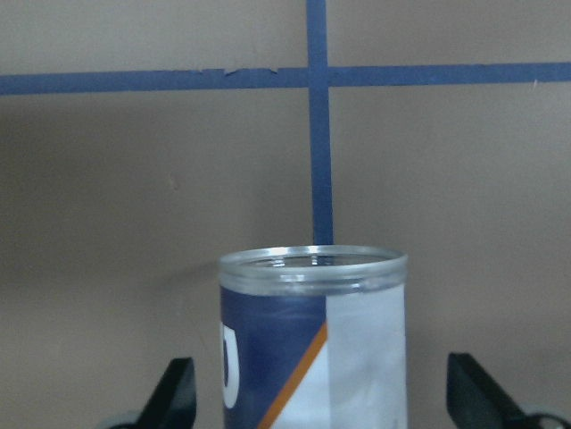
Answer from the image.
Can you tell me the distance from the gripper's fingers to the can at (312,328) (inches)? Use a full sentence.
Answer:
The separation between the fingertips and the can at (312,328) measures 0.6in.
